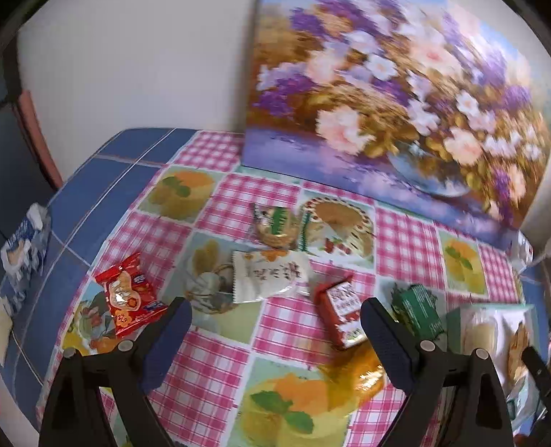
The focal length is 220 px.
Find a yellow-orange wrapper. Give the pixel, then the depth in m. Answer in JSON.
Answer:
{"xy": [355, 373], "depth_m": 0.155}

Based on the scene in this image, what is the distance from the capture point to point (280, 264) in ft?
0.775

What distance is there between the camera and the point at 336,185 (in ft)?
1.129

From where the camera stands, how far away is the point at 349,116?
0.916 ft

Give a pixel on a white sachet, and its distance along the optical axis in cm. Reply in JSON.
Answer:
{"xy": [270, 276], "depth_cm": 22.8}

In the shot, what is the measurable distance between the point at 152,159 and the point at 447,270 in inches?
22.12

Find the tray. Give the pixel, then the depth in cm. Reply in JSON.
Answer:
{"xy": [452, 315], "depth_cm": 19.8}

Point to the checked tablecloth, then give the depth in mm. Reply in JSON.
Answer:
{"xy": [297, 326], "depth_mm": 211}

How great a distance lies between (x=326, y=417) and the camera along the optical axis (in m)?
0.148

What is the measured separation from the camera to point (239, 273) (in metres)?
0.233

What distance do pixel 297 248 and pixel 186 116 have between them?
41.3cm

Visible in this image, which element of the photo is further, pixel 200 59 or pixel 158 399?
pixel 200 59

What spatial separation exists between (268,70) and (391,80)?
176 millimetres

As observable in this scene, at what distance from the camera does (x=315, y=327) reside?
211mm

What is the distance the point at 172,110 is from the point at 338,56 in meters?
0.397

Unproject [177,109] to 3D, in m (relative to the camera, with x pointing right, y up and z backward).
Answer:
(-0.232, 0.277, -0.440)

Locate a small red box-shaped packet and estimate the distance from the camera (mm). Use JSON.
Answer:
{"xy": [342, 310], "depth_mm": 200}

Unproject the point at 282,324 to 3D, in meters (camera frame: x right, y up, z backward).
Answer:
(0.008, -0.105, -0.212)

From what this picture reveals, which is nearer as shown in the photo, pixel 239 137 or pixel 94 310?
pixel 94 310

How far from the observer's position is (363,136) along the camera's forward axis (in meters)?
0.289

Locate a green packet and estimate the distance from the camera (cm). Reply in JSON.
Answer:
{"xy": [416, 308], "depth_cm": 19.9}

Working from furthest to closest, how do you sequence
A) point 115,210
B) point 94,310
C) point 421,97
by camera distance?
1. point 115,210
2. point 421,97
3. point 94,310

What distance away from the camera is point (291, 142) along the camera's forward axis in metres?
0.326
